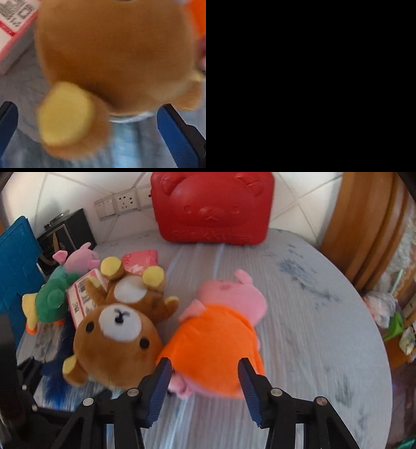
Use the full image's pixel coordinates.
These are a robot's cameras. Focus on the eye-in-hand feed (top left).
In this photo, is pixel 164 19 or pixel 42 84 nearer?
pixel 164 19

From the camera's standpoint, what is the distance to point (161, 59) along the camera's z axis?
8.8 cm

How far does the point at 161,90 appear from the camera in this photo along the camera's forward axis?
0.320ft

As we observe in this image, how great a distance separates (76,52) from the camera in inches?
3.48

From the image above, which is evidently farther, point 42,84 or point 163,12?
point 42,84

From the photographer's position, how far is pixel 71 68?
0.301 feet

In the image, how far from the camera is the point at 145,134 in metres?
0.16

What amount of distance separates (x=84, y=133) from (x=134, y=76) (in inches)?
1.34

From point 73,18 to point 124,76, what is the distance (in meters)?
0.04

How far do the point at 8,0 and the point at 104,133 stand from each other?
0.447 feet

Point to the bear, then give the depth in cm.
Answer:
(111, 40), 8.3 cm

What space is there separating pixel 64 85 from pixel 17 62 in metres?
0.11

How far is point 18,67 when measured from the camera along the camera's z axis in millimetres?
174

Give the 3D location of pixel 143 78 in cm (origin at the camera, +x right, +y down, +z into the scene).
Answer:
(1.9, -0.2, 9.1)

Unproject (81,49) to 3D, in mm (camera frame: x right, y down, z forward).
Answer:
(-10, -16, 87)

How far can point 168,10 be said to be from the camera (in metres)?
0.09

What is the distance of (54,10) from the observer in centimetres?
9.0

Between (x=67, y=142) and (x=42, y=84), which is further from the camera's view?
(x=42, y=84)
